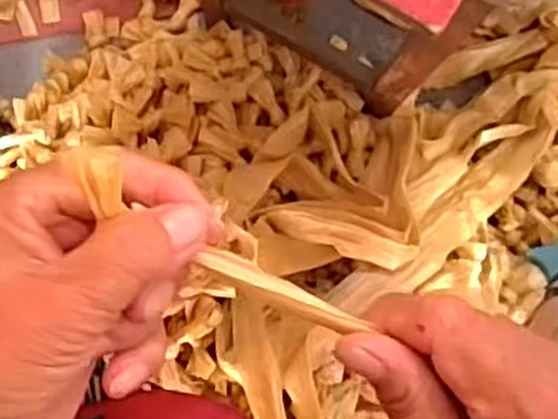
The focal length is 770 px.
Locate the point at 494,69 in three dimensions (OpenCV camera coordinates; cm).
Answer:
(21.8, -14.5, 79.8)

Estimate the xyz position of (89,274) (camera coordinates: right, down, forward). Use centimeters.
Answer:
(-5.5, 1.9, 22.4)

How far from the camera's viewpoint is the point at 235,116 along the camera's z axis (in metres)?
0.687

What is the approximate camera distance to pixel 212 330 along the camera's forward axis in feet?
2.053

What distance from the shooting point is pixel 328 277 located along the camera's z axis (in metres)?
0.698

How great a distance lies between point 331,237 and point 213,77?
0.184 meters

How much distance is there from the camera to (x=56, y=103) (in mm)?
718

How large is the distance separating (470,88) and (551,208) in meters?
0.143

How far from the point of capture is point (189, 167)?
0.646m

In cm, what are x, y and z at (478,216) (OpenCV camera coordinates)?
(17.8, 0.3, 72.6)

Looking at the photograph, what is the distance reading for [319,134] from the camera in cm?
68.2

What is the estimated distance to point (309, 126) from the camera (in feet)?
2.253

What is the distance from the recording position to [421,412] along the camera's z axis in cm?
26.3

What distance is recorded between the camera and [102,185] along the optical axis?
22.6 cm
